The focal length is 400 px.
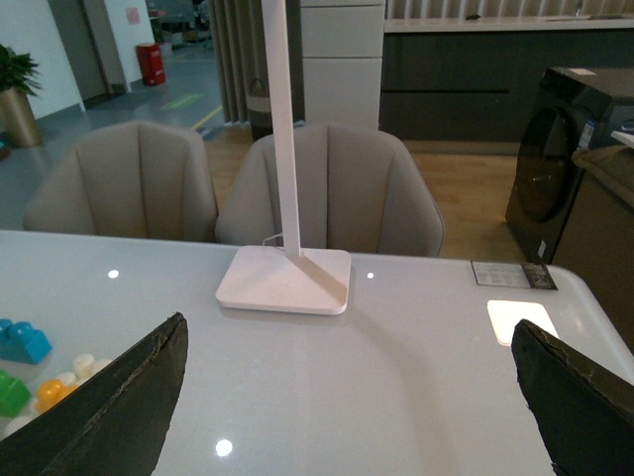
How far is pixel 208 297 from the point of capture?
0.700 m

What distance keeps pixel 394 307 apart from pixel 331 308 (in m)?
0.114

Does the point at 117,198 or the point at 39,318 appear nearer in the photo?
the point at 39,318

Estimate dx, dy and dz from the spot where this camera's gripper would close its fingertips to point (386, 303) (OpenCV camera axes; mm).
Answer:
(112, 83, 581)

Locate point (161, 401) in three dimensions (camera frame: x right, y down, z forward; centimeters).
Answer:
(-3.4, 3.4, 8.5)

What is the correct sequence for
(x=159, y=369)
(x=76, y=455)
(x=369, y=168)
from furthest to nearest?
(x=369, y=168), (x=159, y=369), (x=76, y=455)

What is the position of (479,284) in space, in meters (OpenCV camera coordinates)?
(0.296, 0.075, 0.716)

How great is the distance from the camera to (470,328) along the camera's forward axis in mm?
627

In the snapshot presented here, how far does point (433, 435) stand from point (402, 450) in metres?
0.044

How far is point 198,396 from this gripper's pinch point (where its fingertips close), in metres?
0.489

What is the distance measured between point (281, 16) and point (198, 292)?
0.466 m

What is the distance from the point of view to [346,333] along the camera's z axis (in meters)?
0.623

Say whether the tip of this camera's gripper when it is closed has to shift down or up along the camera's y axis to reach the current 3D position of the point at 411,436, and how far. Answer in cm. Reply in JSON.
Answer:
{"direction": "down", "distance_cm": 21.3}

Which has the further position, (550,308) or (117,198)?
(117,198)

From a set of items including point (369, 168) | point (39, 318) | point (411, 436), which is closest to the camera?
point (411, 436)

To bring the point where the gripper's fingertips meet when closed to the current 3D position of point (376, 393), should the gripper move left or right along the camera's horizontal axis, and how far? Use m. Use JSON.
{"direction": "right", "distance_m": 0.072}

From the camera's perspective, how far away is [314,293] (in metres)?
0.672

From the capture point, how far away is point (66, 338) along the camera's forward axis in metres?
0.592

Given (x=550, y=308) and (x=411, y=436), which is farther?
(x=550, y=308)

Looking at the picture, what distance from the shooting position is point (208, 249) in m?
0.833

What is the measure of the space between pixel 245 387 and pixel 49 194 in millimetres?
760

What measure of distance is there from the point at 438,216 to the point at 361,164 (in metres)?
0.206

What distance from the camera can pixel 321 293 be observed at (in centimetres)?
67.1

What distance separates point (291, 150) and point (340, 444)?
43.2cm

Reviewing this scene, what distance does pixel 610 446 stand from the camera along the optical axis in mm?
71

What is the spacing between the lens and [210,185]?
0.966 metres

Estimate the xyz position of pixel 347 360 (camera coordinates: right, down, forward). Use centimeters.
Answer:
(4.4, 17.2, 57.7)
